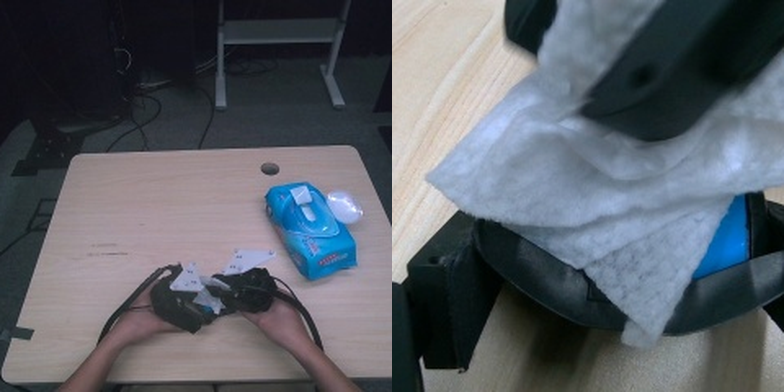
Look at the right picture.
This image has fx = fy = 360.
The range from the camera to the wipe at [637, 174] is 5.6 cm.
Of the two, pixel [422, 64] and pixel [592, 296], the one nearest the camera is pixel [592, 296].
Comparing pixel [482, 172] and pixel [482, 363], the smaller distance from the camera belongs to pixel [482, 172].
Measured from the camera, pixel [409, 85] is 14.1 cm away.
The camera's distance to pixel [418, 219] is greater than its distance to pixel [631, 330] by 5.3 cm.
